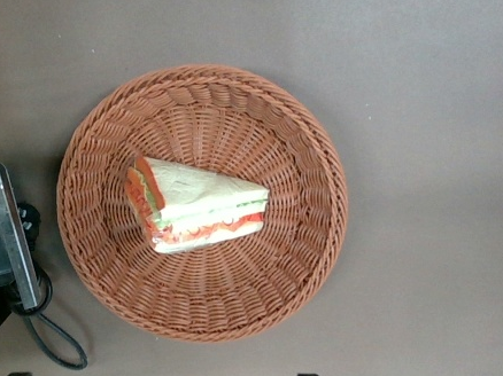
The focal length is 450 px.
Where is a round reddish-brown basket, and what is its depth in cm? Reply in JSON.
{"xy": [107, 266], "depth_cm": 50.2}
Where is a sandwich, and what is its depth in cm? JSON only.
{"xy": [199, 205], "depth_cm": 38.9}
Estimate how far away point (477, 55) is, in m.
0.437
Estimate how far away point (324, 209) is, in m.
0.451
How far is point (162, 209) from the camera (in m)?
0.369
